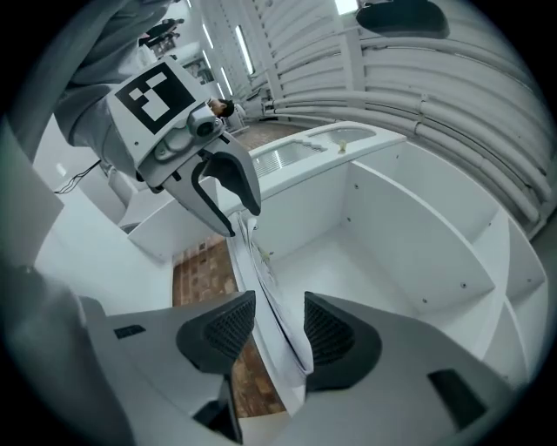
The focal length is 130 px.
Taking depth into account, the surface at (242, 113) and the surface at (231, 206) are 378 cm apart.
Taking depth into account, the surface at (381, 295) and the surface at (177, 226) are 78 cm apart.
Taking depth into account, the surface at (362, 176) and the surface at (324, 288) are 31 cm apart.
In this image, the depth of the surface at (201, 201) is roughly 13 cm.
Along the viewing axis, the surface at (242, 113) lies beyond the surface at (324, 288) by 232 cm.
